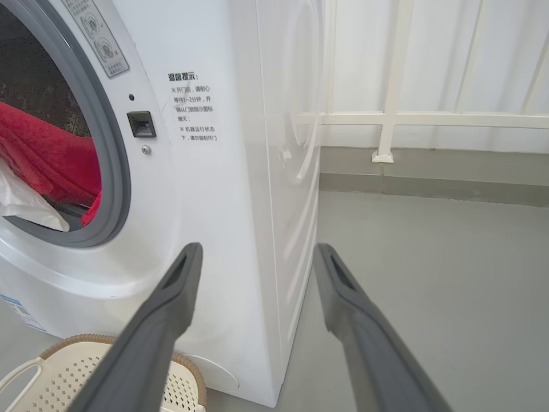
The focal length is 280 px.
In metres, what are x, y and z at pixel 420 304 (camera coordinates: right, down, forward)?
(0.331, 0.226, 0.651)

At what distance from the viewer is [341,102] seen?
118.7 centimetres

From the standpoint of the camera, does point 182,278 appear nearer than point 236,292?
Yes

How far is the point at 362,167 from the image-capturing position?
3.683ft

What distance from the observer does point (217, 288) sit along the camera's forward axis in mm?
302

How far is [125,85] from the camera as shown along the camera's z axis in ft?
0.749

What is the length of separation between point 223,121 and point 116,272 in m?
0.298

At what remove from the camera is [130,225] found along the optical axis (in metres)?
0.317

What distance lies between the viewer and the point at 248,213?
0.788 ft

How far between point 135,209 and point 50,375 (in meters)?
0.363

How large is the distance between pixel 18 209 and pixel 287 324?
0.411m

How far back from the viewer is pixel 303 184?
0.481 m

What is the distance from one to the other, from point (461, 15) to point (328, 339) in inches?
44.46

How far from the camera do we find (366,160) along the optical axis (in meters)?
1.176

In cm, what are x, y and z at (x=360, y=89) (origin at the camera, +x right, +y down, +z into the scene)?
(32.7, -44.6, 114.6)

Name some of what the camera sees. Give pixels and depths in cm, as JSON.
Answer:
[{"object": "machine", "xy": [226, 201], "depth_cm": 23.7}, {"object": "white railing", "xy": [397, 114], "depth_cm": 107.6}]

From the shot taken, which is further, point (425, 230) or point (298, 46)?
point (425, 230)

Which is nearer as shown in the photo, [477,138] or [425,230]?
[425,230]
